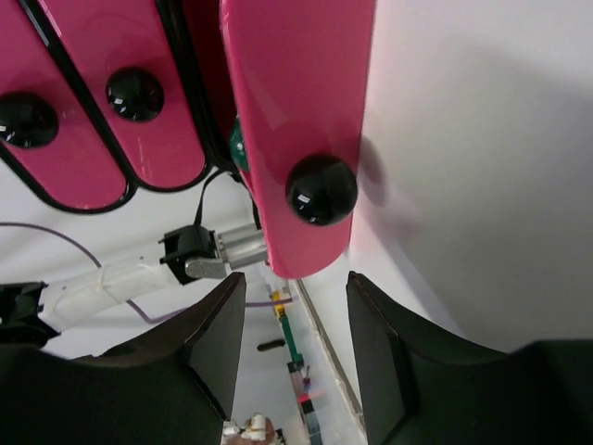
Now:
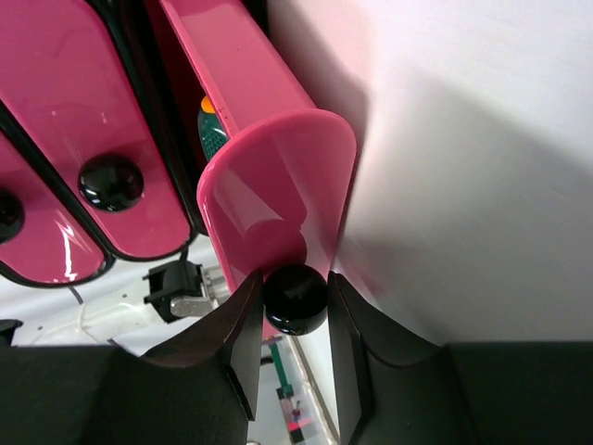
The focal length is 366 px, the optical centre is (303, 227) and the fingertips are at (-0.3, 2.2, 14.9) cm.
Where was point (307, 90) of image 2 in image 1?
out of view
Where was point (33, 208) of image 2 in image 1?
[65, 120]
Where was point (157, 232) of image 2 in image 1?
[174, 159]
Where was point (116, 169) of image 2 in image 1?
[140, 80]
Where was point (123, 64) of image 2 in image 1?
out of view
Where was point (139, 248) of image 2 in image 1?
[158, 177]
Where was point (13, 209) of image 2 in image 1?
[48, 116]
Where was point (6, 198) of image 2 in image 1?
[43, 105]
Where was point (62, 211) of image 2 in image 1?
[89, 128]
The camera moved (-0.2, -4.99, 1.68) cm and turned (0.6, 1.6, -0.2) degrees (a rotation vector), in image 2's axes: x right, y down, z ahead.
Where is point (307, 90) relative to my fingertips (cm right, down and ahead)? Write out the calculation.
In image 1: out of view, so can't triangulate
Depth ≈ 14.1 cm
Right of the camera = (x - centre x) × depth / focal length = (307 - 303) × 14.1 / 366 = 0.2 cm
Down from the camera = (y - centre y) × depth / focal length = (90 - 227) × 14.1 / 366 = -5.3 cm
Offset = (right, down, depth) - fingertips = (0.2, -5.3, 14.1) - (-0.3, 2.2, 14.9) = (0.5, -7.5, -0.8) cm
Between the fingers? no
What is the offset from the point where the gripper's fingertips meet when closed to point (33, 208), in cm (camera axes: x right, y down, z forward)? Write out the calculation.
In image 1: (65, 120)
Lens distortion: small
Corrected for the turn = (65, 120) rotated by (-0.6, -1.6, 0.2) degrees = (51, 121)
Shift in y = 121 - 208 = -87 px
Pixels from centre = 121 - 227 = -106 px
Depth = (focal length × move down - pixels from centre × move ahead) / shift = (366 × (-4.99) - (-106) × 1.68) / (-87) = (-1826.34 - (-178.08)) / (-87) = -1648.26 / (-87) = 18.9 cm
Right of the camera ≈ -14.1 cm
Down from the camera ≈ -1.0 cm
Offset = (right, down, depth) - fingertips = (-14.1, -1.0, 18.9) - (-0.3, 2.2, 14.9) = (-13.8, -3.2, 4.0) cm
Between the fingers? no
